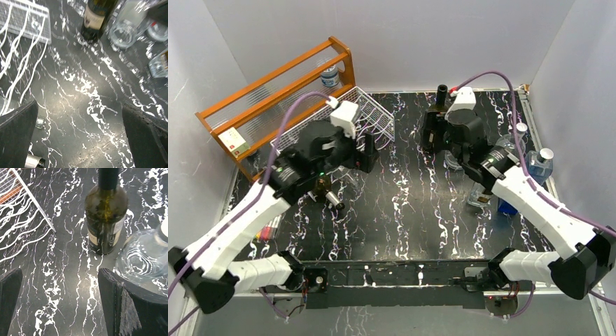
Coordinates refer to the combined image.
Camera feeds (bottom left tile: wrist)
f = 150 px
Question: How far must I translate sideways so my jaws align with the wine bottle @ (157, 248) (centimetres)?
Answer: right by 14 centimetres

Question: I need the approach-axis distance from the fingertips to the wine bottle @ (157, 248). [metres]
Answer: ~0.06 metres

